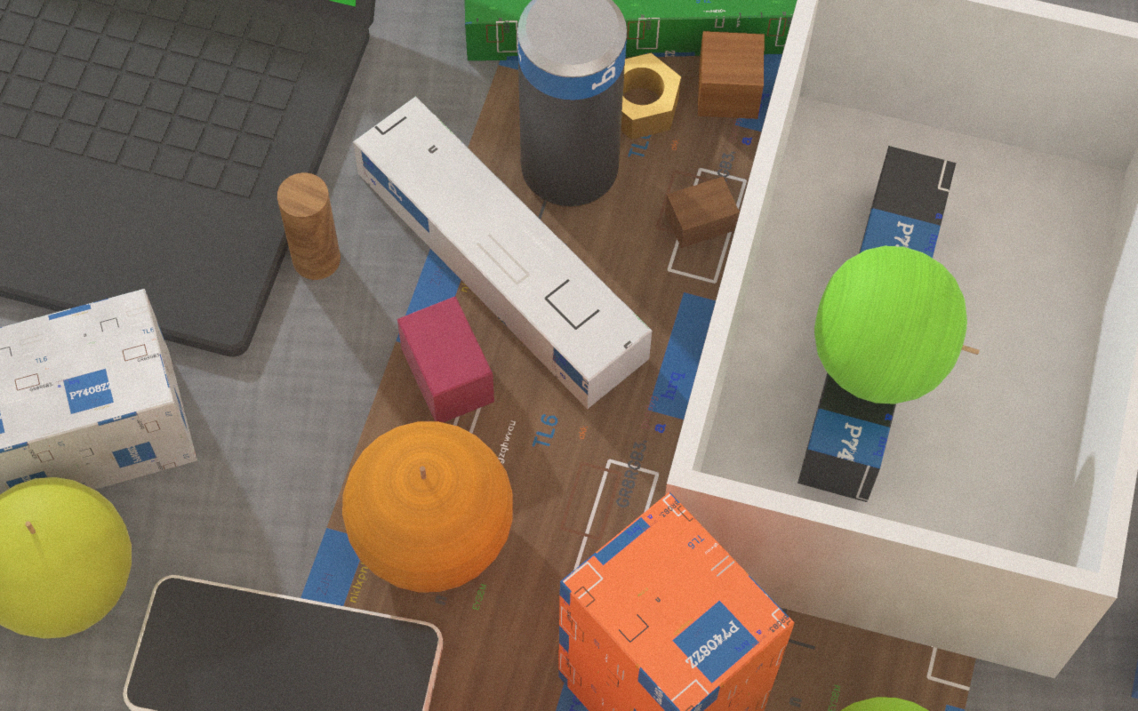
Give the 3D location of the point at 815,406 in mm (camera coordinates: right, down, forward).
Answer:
(127, 26, 1043)

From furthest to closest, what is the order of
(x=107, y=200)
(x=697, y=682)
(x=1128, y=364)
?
(x=107, y=200) → (x=1128, y=364) → (x=697, y=682)

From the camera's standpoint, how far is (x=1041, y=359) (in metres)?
1.056

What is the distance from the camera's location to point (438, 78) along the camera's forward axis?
1.131 metres

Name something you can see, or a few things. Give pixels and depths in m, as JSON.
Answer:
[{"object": "nut", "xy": [656, 82], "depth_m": 1.118}, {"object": "can", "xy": [571, 98], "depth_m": 0.995}]

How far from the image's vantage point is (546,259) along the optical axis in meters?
1.043

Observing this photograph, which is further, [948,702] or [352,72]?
[352,72]

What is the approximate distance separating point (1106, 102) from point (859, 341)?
22.3 cm

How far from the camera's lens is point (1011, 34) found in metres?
1.026

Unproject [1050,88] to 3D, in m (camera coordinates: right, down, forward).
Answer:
(0.250, -0.139, 1.057)

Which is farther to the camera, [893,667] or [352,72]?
[352,72]

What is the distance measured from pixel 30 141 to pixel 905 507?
0.503 m

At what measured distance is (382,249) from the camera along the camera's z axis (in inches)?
42.69

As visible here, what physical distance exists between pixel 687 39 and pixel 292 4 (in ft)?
0.727

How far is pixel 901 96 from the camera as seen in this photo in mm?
1099

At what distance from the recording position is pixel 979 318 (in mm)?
1066

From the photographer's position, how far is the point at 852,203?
1.095 m

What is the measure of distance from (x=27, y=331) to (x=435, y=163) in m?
0.228
